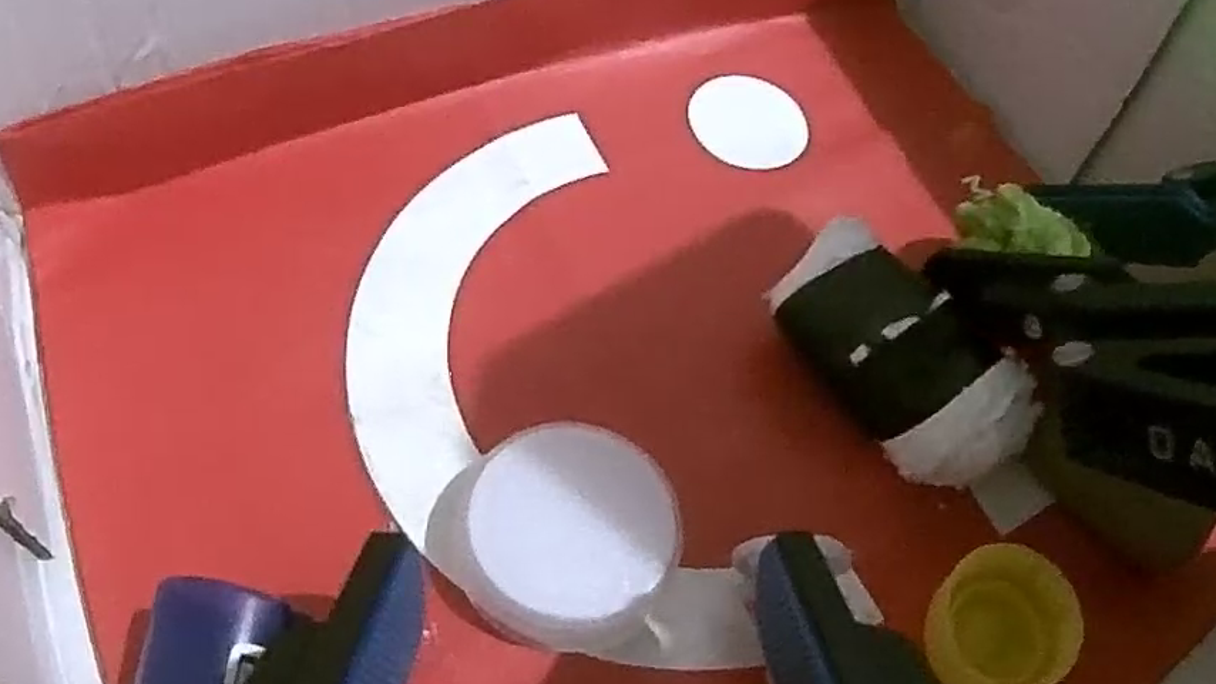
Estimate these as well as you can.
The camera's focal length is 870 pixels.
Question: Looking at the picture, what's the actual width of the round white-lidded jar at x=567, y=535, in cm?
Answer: 3.8 centimetres

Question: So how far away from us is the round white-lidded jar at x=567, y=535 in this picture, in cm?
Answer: 14.2 centimetres

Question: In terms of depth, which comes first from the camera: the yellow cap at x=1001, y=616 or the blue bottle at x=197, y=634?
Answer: The blue bottle

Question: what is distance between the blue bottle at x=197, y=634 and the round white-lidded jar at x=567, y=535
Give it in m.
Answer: 0.062 metres

